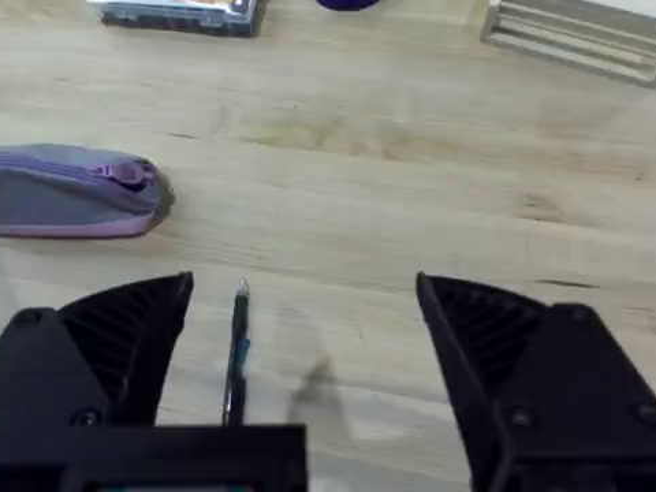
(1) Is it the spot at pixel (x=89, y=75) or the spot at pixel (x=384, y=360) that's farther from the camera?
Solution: The spot at pixel (x=89, y=75) is further away.
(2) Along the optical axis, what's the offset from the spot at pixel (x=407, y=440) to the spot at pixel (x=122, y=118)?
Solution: 4.8 in farther.
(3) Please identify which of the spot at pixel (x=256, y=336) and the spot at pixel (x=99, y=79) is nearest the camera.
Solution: The spot at pixel (x=256, y=336) is nearer.
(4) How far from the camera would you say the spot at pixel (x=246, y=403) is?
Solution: Looks like 17.3 in.
